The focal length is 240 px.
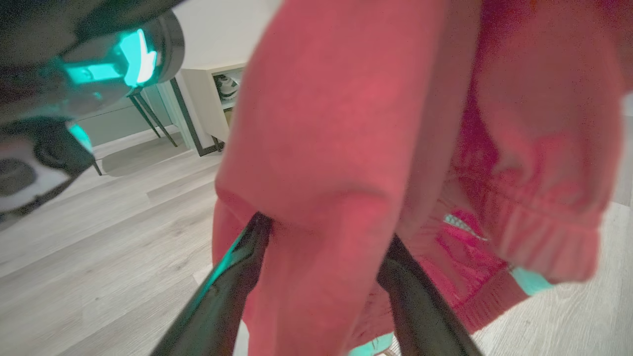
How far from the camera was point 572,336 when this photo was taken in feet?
1.760

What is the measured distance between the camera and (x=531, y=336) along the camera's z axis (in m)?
0.547

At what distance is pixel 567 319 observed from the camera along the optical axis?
1.868ft

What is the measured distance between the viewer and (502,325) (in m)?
0.573

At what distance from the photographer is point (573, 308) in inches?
23.22

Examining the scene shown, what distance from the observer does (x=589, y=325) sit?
553mm

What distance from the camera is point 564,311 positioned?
585 millimetres
